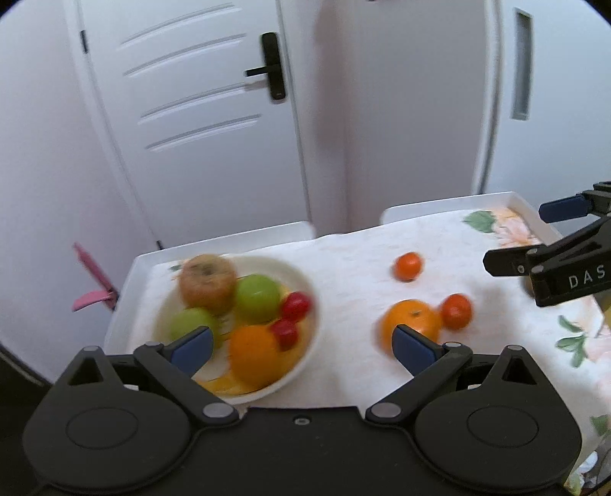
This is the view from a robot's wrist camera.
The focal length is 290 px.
Which of the black handle or the small red fruit at (285, 329) could the wrist camera touch with a longer straight move?
the black handle
Were the photo printed and hung upside down on a wall, which of the small red fruit at (285, 329) or the black handle would be seen nearer the ceiling?
the small red fruit
If they were exactly equal in size, which would fill less of the frame: the black handle or the small red fruit at (285, 329)?
the black handle
Sorting by position in the frame with the lowest in the image listed first, which of the black handle or the small orange at (255, 362) comes first?
the small orange
